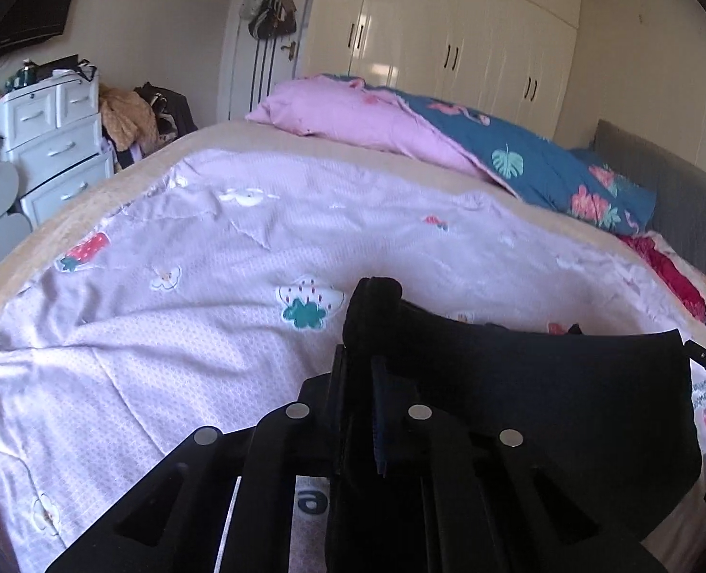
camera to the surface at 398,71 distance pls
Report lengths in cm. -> Close to 192.7 cm.
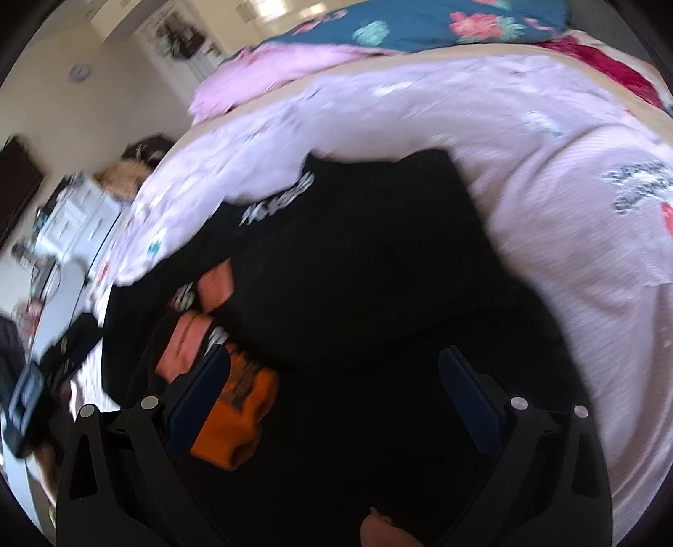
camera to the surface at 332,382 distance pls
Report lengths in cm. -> Close to 14.5 cm.
